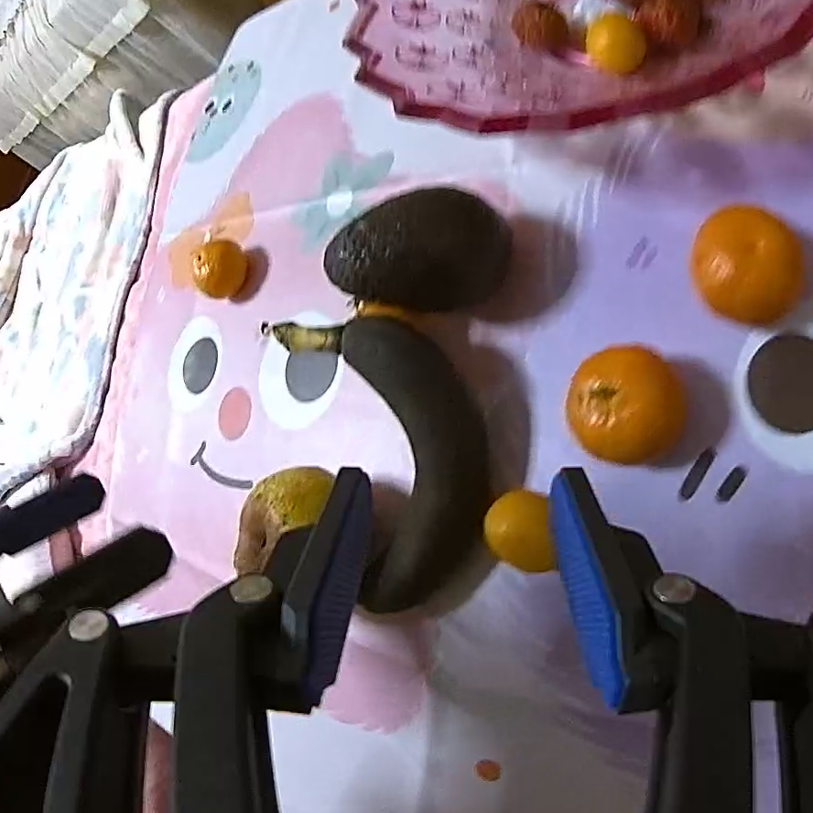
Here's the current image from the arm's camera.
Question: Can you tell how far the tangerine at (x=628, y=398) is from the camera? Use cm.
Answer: 18.4

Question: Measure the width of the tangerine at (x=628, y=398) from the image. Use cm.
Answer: 4.3

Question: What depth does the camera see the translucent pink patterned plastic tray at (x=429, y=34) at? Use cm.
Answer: 28.4

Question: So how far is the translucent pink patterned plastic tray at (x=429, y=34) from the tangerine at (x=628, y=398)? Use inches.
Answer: 9.0

